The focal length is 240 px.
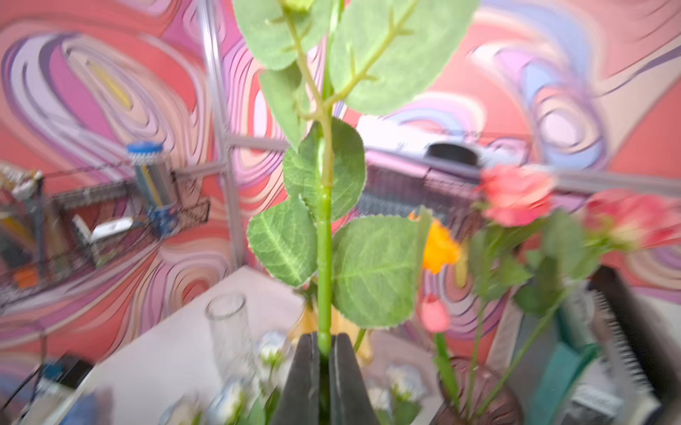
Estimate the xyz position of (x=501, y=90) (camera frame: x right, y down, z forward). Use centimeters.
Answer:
(31.7, -20.7, 43.7)

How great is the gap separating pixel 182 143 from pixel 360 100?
0.776 m

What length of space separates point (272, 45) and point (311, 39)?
1.2 cm

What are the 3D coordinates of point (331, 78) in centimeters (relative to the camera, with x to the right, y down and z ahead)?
(0.1, -3.8, 7.4)

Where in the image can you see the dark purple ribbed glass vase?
(479,399)

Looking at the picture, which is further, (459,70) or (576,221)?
(459,70)

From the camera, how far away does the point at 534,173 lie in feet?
0.895

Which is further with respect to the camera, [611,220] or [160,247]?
[160,247]

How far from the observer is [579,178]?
0.394 m

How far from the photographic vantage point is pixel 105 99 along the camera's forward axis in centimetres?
53.6

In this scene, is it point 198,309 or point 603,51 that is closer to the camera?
point 603,51

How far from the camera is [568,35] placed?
37.6 centimetres

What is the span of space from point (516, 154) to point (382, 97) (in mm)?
514

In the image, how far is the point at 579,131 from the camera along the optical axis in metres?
0.399

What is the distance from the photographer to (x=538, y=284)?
31.5 centimetres

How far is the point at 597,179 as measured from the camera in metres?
0.384

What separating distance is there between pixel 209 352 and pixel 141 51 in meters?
0.710

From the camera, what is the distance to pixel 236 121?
766 mm
